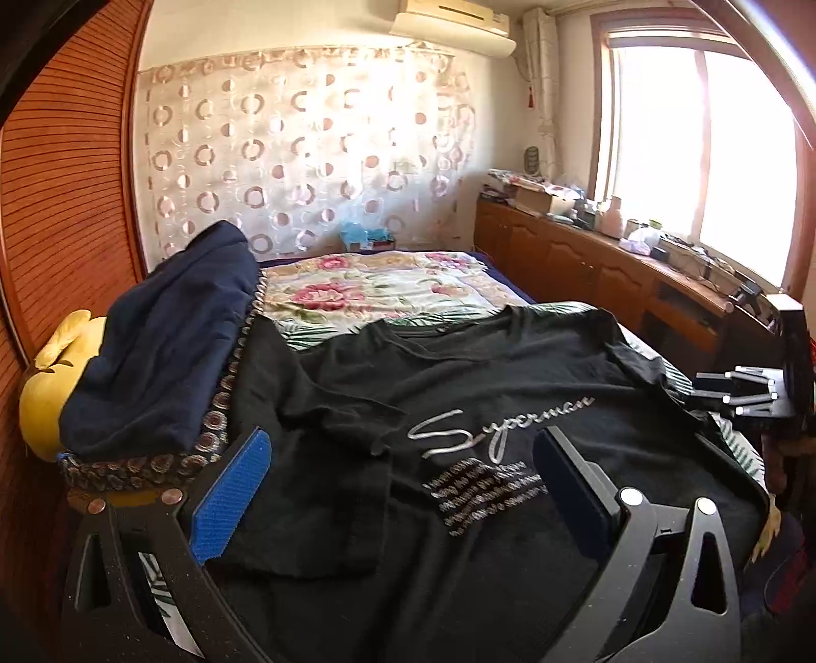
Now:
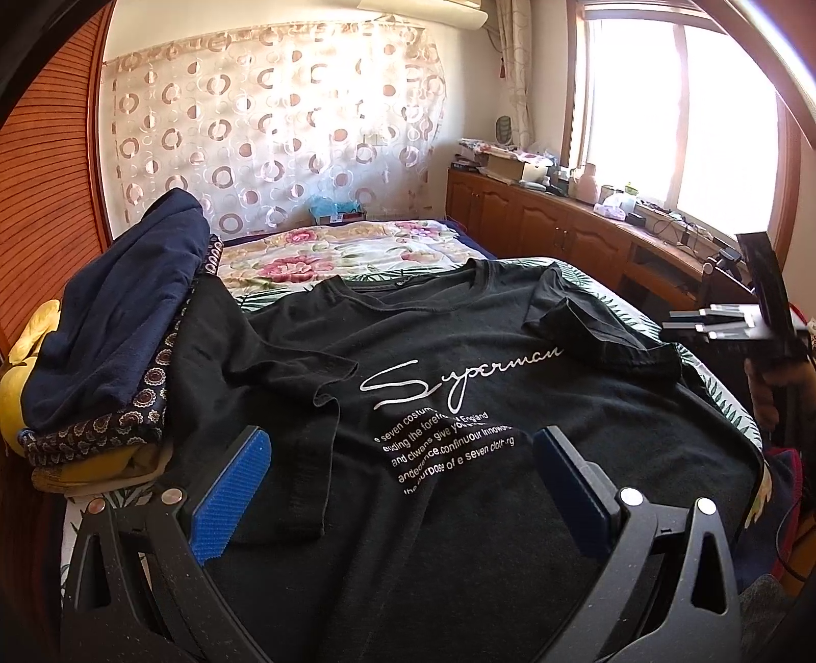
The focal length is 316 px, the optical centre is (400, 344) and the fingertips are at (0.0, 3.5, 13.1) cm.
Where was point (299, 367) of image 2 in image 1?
[352, 414]
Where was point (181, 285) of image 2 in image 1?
[233, 325]
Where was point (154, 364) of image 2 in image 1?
[213, 407]
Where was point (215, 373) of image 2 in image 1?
[270, 416]
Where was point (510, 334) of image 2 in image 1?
[546, 385]
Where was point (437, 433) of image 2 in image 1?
[480, 482]
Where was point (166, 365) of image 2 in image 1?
[225, 409]
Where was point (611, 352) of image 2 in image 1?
[638, 403]
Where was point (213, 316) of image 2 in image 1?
[269, 361]
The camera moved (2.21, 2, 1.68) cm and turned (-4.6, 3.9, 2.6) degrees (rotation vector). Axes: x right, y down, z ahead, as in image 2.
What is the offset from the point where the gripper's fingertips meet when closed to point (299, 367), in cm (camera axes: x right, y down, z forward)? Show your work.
Match in image 1: (352, 414)
Lens distortion: too large to triangulate
Estimated depth ≈ 21.2 cm
Right of the camera ≈ -7.1 cm
Down from the camera ≈ 1.6 cm
Offset = (right, down, depth) − fingertips = (-7.1, 1.6, 21.2) − (0.0, 3.5, 13.1) = (-7.1, -1.9, 8.1) cm
Between the fingers? no
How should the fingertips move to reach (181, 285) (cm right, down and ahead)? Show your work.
Match in image 1: (233, 325)
Lens distortion: too large to triangulate
Estimated depth ≈ 21.3 cm
Right of the camera ≈ -18.1 cm
Down from the camera ≈ -4.9 cm
Offset = (right, down, depth) − fingertips = (-18.1, -4.9, 21.3) − (0.0, 3.5, 13.1) = (-18.1, -8.4, 8.2) cm
Between the fingers? no
